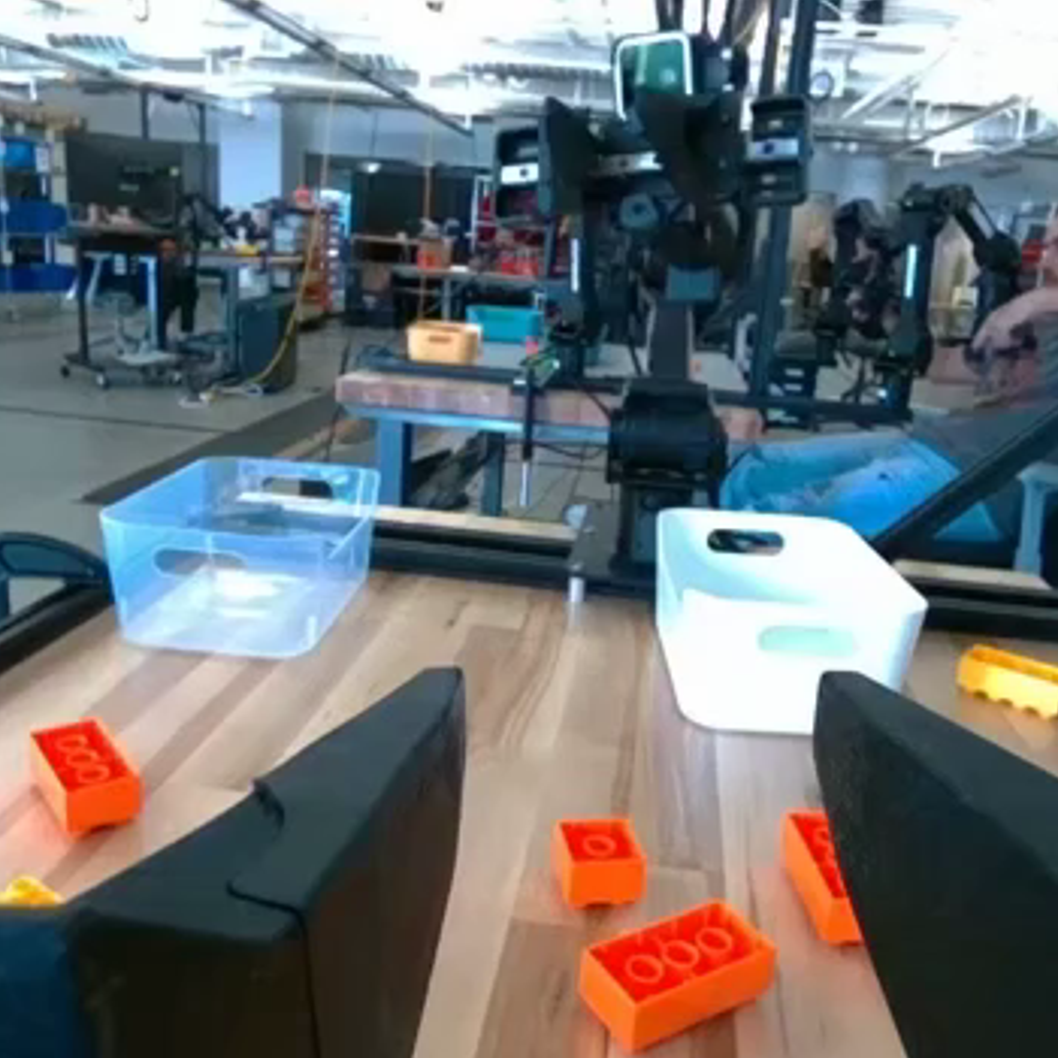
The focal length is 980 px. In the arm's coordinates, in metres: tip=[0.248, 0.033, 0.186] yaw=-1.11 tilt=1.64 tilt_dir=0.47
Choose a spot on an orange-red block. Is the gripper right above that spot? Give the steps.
Orange-red block: at (672, 974)
Where the gripper would land: below the picture
Gap right in the picture ~ 0.037 m
Gap up in the picture ~ 0.192 m
Picture right, in the arm's axes = (cos(yaw), sin(yaw)) = (cos(-1.11), sin(-1.11)) = (0.445, -0.896)
Picture up, in the arm's axes = (-sin(yaw), cos(yaw)) = (0.896, 0.445)
Move = gap right * picture right + gap up * picture up = 0.037 * (0.445, -0.896) + 0.192 * (0.896, 0.445) = (0.188, 0.052) m
New position = tip + move = (0.248, 0.033) + (0.188, 0.052) = (0.436, 0.085) m
Length of the move = sqrt(0.188**2 + 0.052**2) = 0.195 m
Lined up (within 0.02 m)? 0.195 >= 0.02, so no
